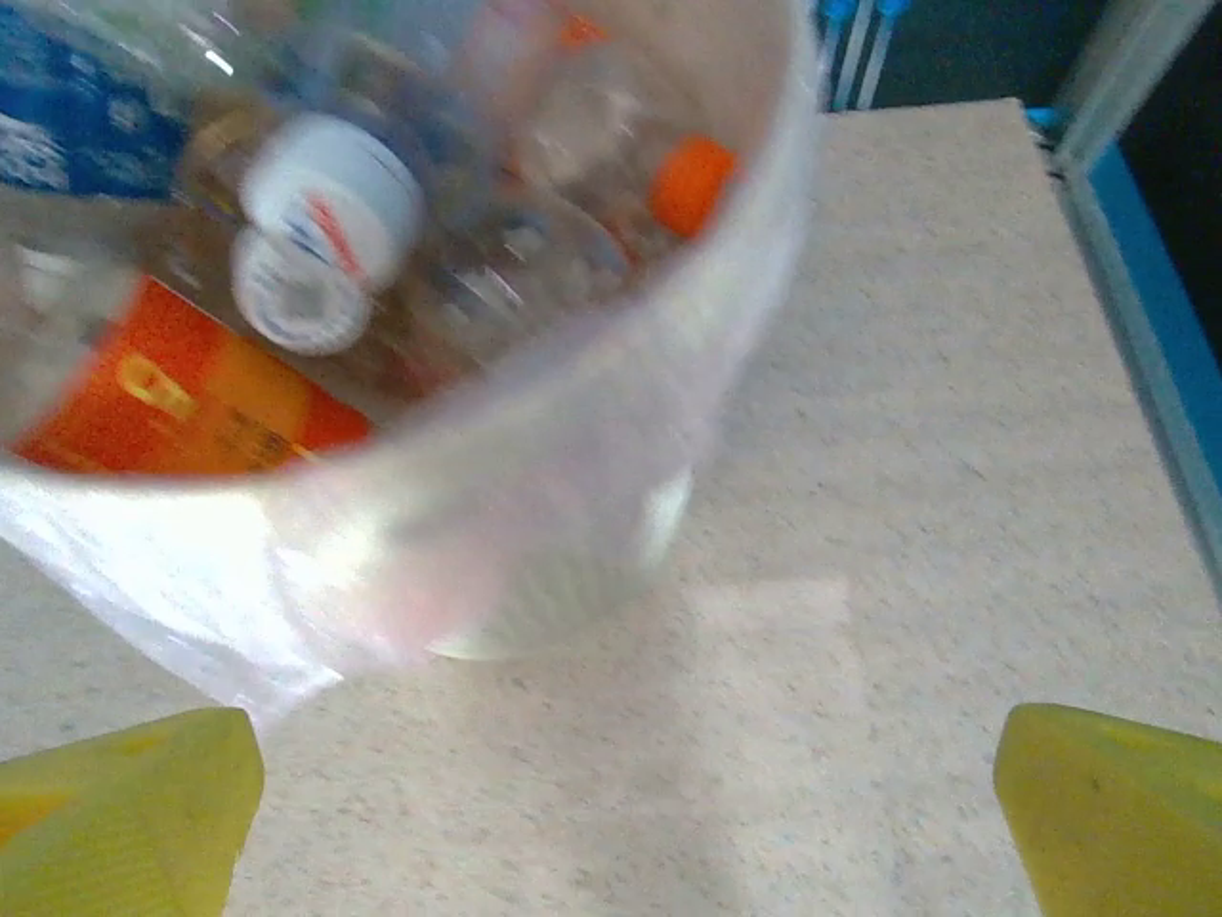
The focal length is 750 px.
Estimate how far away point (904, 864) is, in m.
0.37
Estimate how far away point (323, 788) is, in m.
0.40
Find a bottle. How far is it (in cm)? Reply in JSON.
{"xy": [613, 138], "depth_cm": 24.8}
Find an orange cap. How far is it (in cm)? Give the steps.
Location: (694, 176)
Endpoints: (666, 226), (714, 141)
Apparent span = √((714 - 666)² + (226 - 141)²) = 98 px
Actual span ≈ 3.0 cm
Distance from the camera = focal length · actual span / apparent span = 750 · 3.0 / 98 = 23.0 cm
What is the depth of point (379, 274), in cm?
17.0
